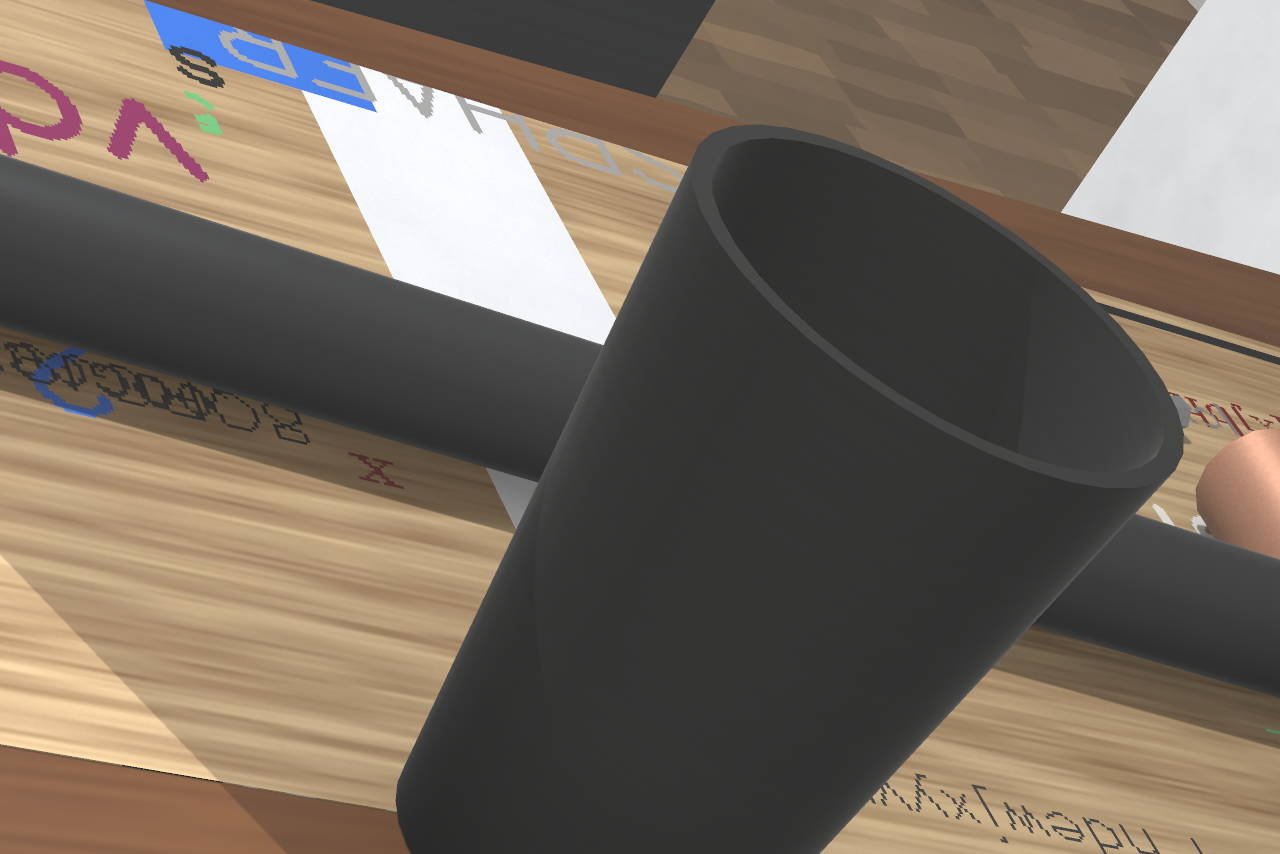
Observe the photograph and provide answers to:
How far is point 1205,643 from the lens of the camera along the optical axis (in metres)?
0.634

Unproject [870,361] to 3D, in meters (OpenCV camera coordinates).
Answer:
(0.032, -0.009, 0.490)

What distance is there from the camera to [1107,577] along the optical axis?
0.620 m

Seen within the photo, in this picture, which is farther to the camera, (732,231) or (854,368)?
(732,231)

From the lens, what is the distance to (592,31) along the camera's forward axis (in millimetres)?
1193

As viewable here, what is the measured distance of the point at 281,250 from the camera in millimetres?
544

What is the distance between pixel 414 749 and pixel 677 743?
5.3 centimetres

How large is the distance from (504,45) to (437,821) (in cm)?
73.0

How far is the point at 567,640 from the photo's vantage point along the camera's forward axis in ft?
1.485

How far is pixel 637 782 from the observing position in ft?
1.488

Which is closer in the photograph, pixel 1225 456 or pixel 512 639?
pixel 512 639

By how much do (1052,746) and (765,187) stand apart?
0.540ft

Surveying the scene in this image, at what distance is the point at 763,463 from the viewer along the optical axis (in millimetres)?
428

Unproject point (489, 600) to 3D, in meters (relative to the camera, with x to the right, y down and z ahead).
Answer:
(-0.020, 0.023, 0.472)

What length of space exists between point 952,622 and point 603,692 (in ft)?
0.151

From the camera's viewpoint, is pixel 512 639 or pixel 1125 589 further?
pixel 1125 589

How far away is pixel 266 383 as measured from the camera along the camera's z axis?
542mm

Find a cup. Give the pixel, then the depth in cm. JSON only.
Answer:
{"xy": [785, 517], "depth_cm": 43.0}
